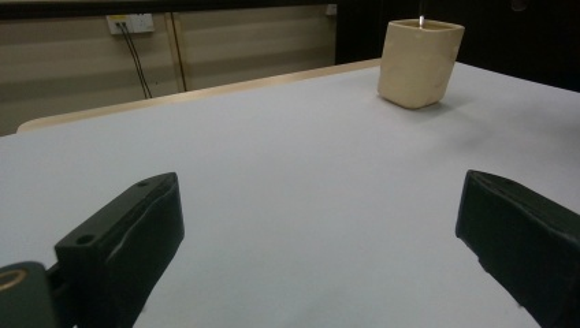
(1) Can the hand, opened 20 cm, get around the cup?
(A) No
(B) Yes
Solution: (B) Yes
